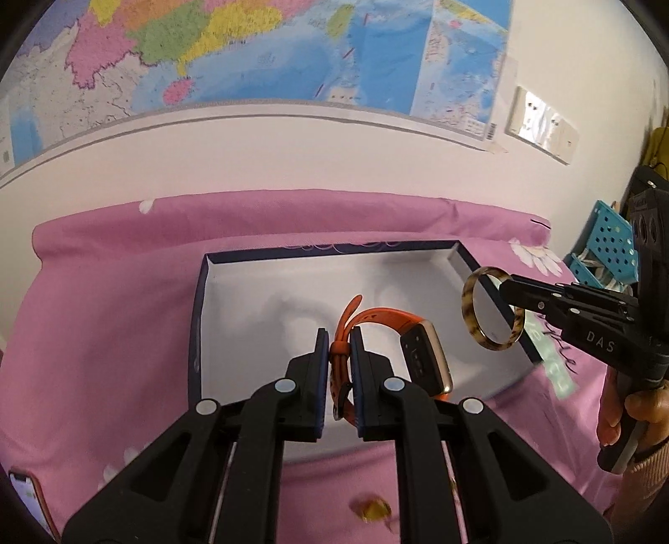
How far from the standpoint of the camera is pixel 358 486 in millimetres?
128

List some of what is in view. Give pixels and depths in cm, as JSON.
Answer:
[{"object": "open box", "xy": [200, 317], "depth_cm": 18.6}, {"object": "watch", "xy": [425, 356], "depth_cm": 12.3}]

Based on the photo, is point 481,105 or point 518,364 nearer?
point 518,364

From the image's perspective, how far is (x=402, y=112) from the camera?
269 mm

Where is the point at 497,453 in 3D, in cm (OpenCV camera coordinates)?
(4.4, 5.0, 4.6)

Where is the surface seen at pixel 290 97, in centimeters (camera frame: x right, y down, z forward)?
(-5.1, -18.9, 23.3)

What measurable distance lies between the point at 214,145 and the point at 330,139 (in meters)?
0.138

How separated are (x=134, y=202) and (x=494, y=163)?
0.543m

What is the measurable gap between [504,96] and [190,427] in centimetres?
46.9

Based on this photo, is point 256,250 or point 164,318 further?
point 256,250

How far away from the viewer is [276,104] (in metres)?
0.235

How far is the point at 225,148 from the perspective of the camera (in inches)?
10.06

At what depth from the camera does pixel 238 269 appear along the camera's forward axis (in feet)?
0.788

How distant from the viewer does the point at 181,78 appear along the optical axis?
18.0 cm

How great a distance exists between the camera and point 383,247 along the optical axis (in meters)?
0.279

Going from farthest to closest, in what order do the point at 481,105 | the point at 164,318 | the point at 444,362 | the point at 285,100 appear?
the point at 481,105 > the point at 285,100 > the point at 164,318 > the point at 444,362

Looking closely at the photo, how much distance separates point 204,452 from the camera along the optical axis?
45mm

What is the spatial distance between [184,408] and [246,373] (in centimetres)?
5.8
